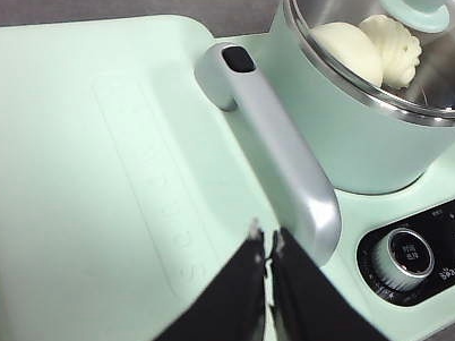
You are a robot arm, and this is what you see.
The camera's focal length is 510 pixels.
Could a parallel gripper set to 9.3 centimeters close around the knob located at (x=403, y=261)?
A. No B. Yes
B. Yes
Find the depth of the knob located at (x=403, y=261).
A. 15.5 centimeters B. 31.2 centimeters
B. 31.2 centimeters
